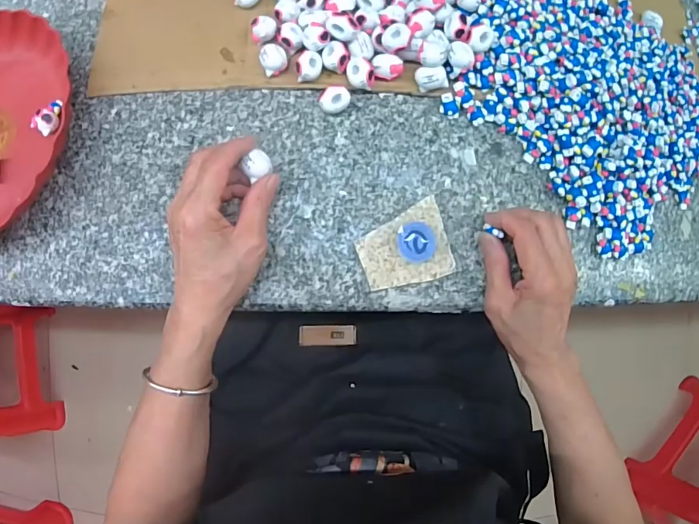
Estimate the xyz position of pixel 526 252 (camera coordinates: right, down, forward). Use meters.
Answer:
(0.131, -0.007, 0.332)

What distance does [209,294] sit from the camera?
1.042 feet

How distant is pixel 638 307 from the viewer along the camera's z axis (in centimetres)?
108.6

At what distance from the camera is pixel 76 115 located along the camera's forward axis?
373mm

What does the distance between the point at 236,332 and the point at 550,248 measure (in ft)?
1.04

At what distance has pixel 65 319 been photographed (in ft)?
3.51

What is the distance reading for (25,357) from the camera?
910 millimetres

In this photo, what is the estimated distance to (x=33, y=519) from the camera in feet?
3.00

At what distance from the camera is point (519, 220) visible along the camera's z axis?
342 millimetres

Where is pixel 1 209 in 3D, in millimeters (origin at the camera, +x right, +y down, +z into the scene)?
(-329, -53, 366)

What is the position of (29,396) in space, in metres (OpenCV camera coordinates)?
(-0.744, 0.324, 0.908)

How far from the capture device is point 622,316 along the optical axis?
109.6cm

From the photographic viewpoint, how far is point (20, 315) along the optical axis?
0.92 meters
